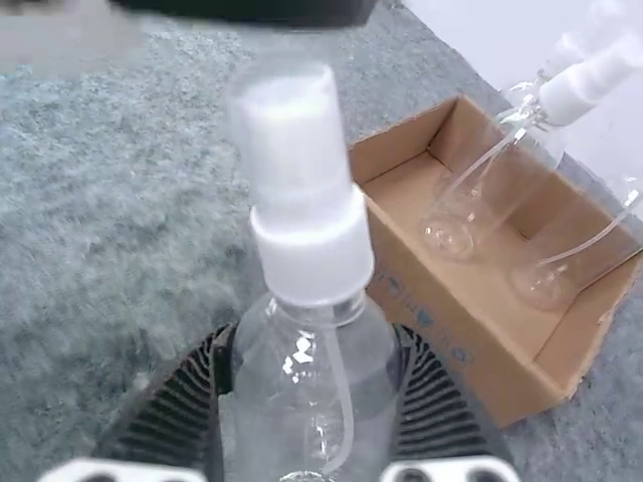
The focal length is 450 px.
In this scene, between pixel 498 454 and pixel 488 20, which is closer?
pixel 498 454

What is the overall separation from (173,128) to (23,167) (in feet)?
0.31

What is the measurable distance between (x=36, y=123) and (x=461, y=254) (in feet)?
1.00

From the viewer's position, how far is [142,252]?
0.831ft

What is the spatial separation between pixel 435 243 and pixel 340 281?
280 mm

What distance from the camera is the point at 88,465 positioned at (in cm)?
8.0

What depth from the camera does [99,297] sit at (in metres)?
0.23

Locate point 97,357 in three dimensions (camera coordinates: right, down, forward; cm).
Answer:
(-11.1, 5.5, 21.6)

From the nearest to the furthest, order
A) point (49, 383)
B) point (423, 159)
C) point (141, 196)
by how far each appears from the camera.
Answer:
point (49, 383), point (141, 196), point (423, 159)

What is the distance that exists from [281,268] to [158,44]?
0.34 m

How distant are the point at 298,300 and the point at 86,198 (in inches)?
8.60

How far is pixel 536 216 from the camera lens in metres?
0.38

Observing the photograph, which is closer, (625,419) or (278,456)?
(278,456)

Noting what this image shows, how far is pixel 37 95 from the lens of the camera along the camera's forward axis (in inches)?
11.42

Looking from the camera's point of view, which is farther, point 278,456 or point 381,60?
point 381,60

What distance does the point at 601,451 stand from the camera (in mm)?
297

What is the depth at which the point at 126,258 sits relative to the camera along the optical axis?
0.815ft

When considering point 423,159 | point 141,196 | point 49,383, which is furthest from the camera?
point 423,159

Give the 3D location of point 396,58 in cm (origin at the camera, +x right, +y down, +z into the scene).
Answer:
(7.4, -20.6, 51.1)

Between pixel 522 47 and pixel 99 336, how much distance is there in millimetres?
513

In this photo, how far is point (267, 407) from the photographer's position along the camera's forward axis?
0.345 ft

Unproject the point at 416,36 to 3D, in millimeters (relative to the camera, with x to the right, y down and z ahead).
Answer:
(105, -251, 557)

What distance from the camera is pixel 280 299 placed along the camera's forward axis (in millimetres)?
95
